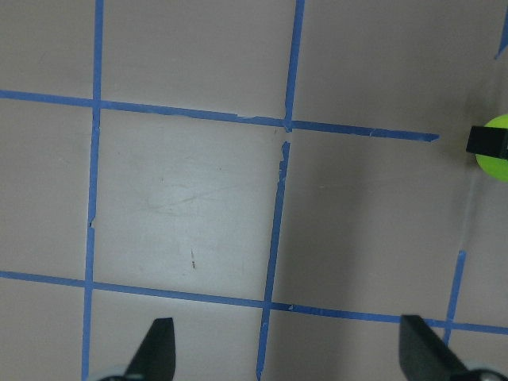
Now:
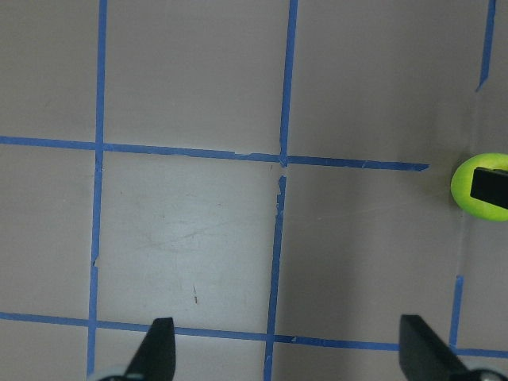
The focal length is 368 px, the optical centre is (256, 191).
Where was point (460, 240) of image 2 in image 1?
[466, 215]
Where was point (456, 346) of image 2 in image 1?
[454, 320]
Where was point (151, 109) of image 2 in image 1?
[151, 65]
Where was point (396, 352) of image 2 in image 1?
[393, 323]
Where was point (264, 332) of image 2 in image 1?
[261, 299]
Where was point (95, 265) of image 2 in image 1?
[92, 226]
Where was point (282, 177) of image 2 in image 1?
[285, 142]
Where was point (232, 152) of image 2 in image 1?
[235, 115]
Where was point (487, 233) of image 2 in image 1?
[495, 209]
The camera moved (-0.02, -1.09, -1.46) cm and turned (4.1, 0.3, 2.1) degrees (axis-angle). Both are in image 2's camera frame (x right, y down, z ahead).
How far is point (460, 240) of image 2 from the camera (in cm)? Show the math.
Match in image 1: (466, 215)
Lens distortion: small
Corrected for the turn = (466, 215) rotated by (-4.1, -0.3, -2.1) degrees = (466, 234)
Shift in x = 466 - 460 = 6 px, too small to triangulate
Depth ~ 47.3 cm
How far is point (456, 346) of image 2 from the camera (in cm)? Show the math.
Match in image 1: (454, 320)
Lens distortion: small
Corrected for the turn = (454, 320) rotated by (-4.1, -0.3, -2.1) degrees = (462, 342)
Shift in x = 462 - 456 = 6 px, too small to triangulate
Depth ~ 48.4 cm
